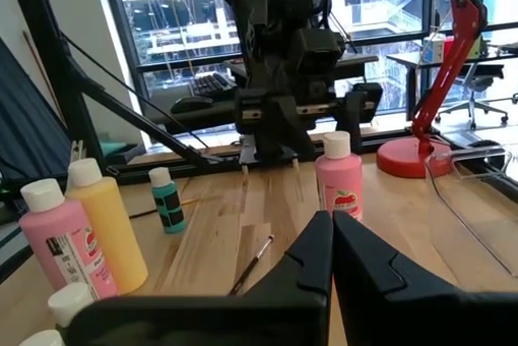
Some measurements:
**Question:** sideways offset the pink paint bottle seen at <55, 225> vs gripper
Use a full sentence.
**Answer:** Centering the tool tip on the pink paint bottle seen at <55, 225> calls for a sideways translation of 23.8 centimetres to the left.

**Question:** how much do we shift the wrist sideways to center the fingers on the white cap seen at <41, 192>
Use a full sentence.
**Answer:** I need to move sideways to line up with the white cap seen at <41, 192>, and the move is 24.9 centimetres to the left.

**Question:** In the robot's wrist image, does the tool tip move up or down to aim at the pink paint bottle seen at <55, 225>? Use a full sentence.
**Answer:** From the wrist cam's viewpoint, getting the tool on the pink paint bottle seen at <55, 225> means going down.

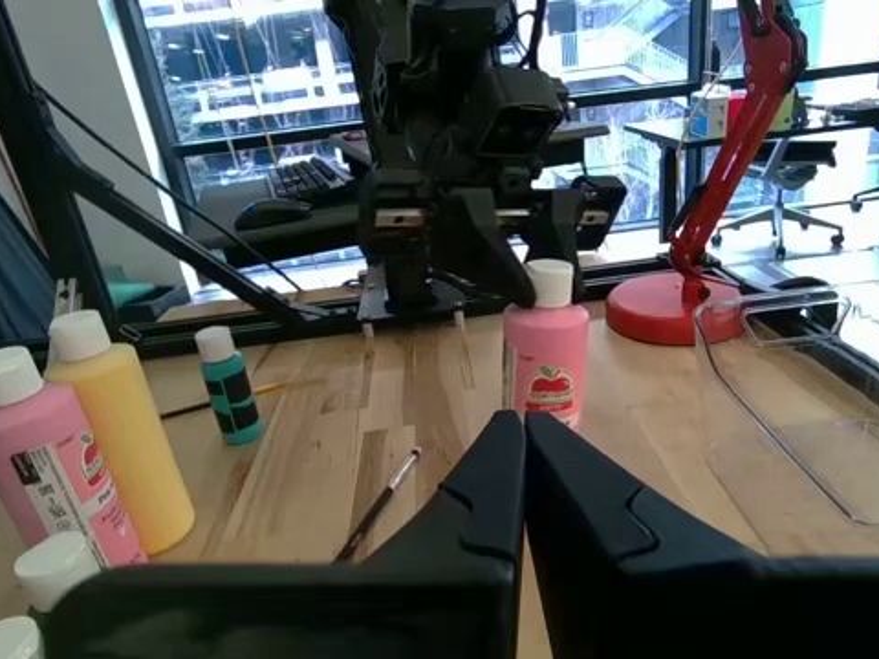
**Question:** sideways offset the white cap seen at <4, 376> vs gripper
Use a full sentence.
**Answer:** Centering the tool tip on the white cap seen at <4, 376> calls for a sideways translation of 24.6 centimetres to the left.

**Question:** how much do we shift the wrist sideways to center the fingers on the yellow bottle seen at <97, 367>
Use a full sentence.
**Answer:** I need to move sideways to line up with the yellow bottle seen at <97, 367>, and the move is 23.1 centimetres to the left.

